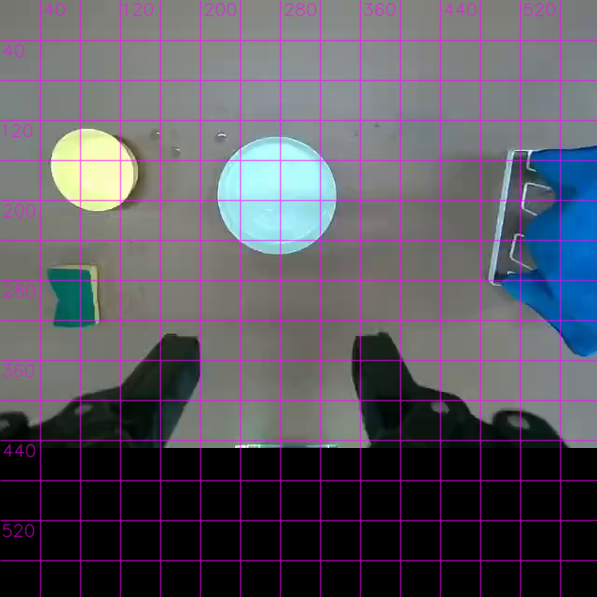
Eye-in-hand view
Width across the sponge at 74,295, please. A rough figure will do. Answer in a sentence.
The sponge at 74,295 has a width of 67 mm.
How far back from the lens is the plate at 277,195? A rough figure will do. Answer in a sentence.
Seen from the camera, the plate at 277,195 lies at a depth of 576 mm.
